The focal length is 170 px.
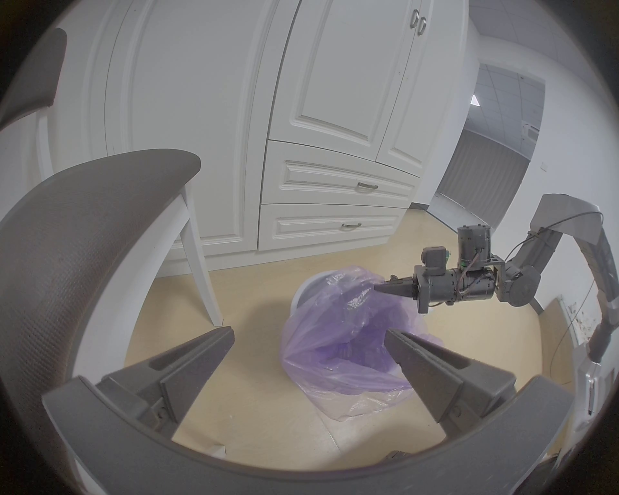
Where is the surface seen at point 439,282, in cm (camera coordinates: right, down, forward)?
(20.5, 5.5, 21.9)

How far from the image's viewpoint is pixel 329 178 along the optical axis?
0.522 meters

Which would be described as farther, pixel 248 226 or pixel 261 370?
pixel 248 226

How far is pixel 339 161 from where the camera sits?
495 millimetres

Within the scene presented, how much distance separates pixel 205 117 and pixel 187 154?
0.205 meters

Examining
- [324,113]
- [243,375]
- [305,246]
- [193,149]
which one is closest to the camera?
[193,149]

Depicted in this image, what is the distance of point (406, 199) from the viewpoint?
2.583 feet

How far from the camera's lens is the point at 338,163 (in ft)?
1.634

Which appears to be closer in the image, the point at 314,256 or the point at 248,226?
the point at 248,226

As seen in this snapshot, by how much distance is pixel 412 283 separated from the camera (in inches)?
9.84

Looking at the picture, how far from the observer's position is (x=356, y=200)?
639mm

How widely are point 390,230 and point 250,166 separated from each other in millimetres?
829

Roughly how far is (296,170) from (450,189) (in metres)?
6.854

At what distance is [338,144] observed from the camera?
0.456 metres

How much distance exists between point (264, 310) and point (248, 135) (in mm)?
497

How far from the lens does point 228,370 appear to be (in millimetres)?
333

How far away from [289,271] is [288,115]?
52.9cm

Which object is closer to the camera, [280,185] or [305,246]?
[280,185]

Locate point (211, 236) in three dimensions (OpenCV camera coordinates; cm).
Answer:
(-30.5, -3.4, 47.3)

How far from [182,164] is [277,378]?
1.554 ft

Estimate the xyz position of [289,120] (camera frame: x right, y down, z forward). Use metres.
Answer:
(-0.052, -0.322, 0.357)

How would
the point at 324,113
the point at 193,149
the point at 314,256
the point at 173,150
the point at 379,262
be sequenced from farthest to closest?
the point at 379,262 → the point at 314,256 → the point at 324,113 → the point at 193,149 → the point at 173,150

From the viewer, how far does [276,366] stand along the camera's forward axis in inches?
14.77
